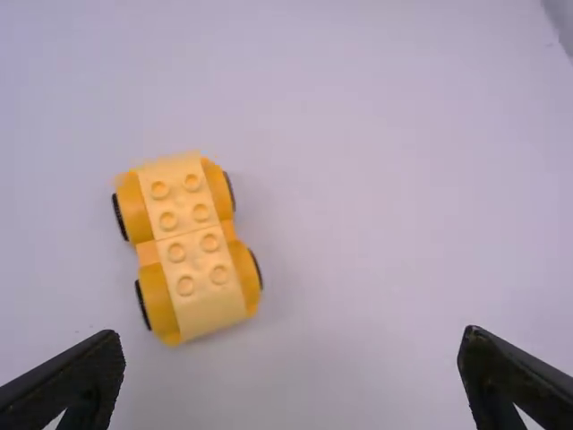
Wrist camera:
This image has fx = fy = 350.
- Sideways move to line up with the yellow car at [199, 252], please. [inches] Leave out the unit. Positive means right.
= -1.7
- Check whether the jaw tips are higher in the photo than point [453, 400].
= yes
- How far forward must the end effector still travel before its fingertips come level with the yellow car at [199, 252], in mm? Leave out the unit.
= 72
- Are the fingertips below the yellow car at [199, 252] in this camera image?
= yes
